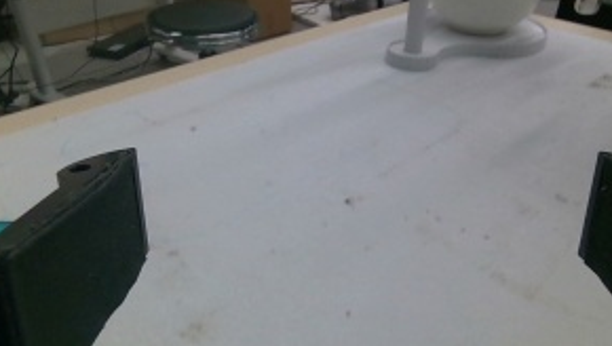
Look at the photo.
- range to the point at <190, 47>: 1.15 m
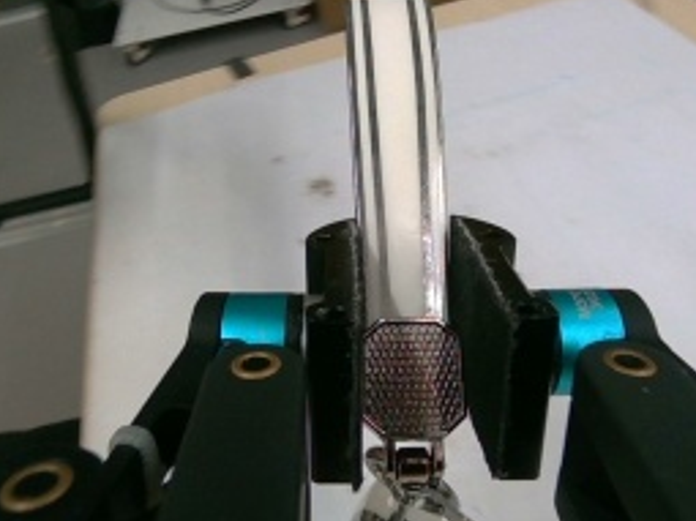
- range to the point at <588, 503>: 0.07 m
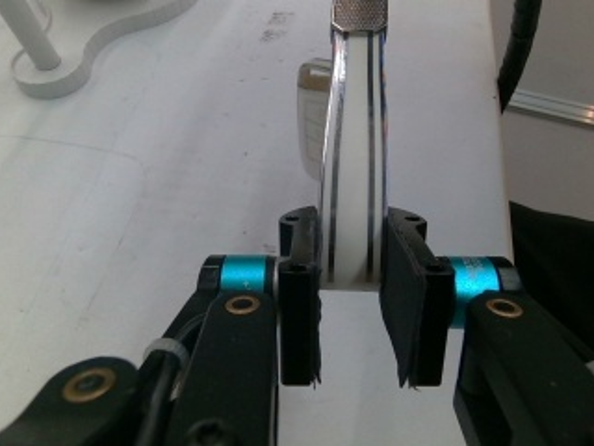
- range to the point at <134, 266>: 0.26 m
